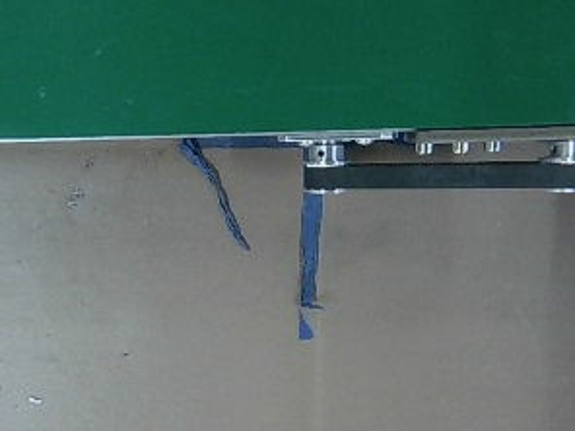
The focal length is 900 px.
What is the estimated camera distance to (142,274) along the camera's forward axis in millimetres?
451

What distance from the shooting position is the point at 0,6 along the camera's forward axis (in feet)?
1.20

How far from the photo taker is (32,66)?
367mm

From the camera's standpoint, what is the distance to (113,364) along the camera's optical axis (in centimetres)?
45.4

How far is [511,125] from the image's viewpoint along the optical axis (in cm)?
38.4

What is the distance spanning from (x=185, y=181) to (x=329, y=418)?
0.468ft

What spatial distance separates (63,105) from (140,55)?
0.04 m

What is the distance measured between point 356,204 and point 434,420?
11.9 cm

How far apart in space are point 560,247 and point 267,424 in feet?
0.56

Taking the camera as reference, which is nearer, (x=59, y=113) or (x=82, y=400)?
(x=59, y=113)

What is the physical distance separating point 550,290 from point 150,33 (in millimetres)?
239

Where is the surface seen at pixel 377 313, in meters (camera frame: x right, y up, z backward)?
(0.045, -0.050, -0.462)

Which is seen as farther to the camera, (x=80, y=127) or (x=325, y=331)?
(x=325, y=331)

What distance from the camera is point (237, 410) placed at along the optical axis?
46.2 cm

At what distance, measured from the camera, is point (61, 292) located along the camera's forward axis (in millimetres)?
449

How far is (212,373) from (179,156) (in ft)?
0.37

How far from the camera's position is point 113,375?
1.493 ft

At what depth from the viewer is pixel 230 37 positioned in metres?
0.37

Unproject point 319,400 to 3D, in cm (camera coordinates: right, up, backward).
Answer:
(1.7, -9.6, -46.5)

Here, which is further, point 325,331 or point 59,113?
point 325,331

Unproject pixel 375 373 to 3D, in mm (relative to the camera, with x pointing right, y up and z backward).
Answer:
(45, -81, -465)
